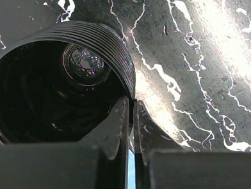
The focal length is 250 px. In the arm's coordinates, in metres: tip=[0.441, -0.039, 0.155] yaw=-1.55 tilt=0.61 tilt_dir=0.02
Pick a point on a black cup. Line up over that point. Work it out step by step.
Black cup: at (27, 90)
Where the gripper would land: (135, 58)
Gap right in the image ≈ -0.081 m
Gap up in the image ≈ -0.004 m
Image right, in the arm's axes = (cos(yaw), sin(yaw)) = (cos(-1.55), sin(-1.55)) = (0.021, -1.000)
Image up, in the arm's axes = (-sin(yaw), cos(yaw)) = (1.000, 0.021)
Move = gap right * image right + gap up * image up = -0.081 * (0.021, -1.000) + (-0.004) * (1.000, 0.021) = (-0.006, 0.081) m
Goal = tip + move = (0.441, -0.039) + (-0.006, 0.081) = (0.435, 0.042) m
Length of the move = sqrt((-0.006)^2 + 0.081^2) = 0.081 m
Lined up to begin with (within 0.02 m)? 0.081 >= 0.02, so no
